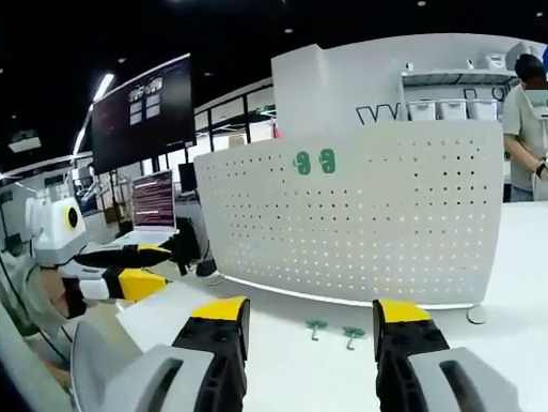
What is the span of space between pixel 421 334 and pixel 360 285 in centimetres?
40.3

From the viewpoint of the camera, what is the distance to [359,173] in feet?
1.21

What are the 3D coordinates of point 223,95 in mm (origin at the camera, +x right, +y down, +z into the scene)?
(-1132, -2294, 4321)

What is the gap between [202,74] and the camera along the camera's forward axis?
124.49 inches

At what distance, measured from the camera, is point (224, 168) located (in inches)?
21.44

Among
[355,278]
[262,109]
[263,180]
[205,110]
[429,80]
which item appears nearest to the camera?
[355,278]

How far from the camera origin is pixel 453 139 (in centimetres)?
26.3

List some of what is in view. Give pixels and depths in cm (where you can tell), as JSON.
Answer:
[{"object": "laptop", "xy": [151, 212], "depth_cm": 88.0}, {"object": "white pegboard mounting plate", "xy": [364, 220], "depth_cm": 38.6}, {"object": "large screen", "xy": [143, 116], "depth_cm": 71.4}, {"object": "person", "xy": [535, 124]}]

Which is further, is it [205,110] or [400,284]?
[205,110]

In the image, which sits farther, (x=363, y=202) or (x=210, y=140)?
(x=210, y=140)

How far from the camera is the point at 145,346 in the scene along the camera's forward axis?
1.233ft

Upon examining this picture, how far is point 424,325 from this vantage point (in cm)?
6.4

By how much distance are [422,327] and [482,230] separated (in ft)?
1.18

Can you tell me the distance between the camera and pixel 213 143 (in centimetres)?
475.6

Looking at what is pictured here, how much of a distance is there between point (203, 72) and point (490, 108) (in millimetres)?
3956

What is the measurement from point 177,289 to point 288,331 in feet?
1.29

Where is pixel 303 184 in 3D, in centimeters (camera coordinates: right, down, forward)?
(5.8, -4.1, 43.6)

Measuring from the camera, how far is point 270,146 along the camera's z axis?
45.4 cm
